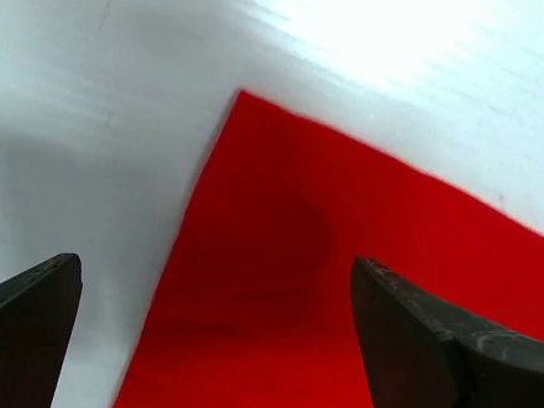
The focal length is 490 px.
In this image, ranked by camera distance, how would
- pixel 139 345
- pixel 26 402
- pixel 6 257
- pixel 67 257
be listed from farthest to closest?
1. pixel 139 345
2. pixel 6 257
3. pixel 67 257
4. pixel 26 402

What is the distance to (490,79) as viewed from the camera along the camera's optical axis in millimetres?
158

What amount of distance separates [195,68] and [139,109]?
22 millimetres

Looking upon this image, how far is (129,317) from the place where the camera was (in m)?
0.18

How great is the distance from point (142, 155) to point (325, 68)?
0.208 feet

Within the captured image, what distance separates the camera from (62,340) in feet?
0.43

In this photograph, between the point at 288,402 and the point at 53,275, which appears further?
the point at 288,402

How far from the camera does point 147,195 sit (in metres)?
0.16

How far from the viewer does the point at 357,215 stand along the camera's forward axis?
0.562 ft

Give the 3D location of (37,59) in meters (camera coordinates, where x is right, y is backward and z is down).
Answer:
(-0.069, -0.139, -0.043)

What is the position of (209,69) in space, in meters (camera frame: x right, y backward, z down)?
(-0.019, -0.146, -0.040)

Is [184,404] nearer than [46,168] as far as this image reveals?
No

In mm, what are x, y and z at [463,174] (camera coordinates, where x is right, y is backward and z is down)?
(65, -170, -10)

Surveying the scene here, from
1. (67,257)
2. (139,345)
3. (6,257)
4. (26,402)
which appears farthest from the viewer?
(139,345)

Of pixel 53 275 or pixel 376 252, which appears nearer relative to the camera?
pixel 53 275

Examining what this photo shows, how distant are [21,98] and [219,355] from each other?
117 mm

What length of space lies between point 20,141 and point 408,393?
0.13m

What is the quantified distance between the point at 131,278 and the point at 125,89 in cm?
6.8

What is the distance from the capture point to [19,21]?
0.13 metres

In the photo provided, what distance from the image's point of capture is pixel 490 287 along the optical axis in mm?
189

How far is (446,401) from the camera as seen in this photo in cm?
8.4

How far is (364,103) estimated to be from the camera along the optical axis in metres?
0.16

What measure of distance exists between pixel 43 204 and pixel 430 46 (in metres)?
0.13
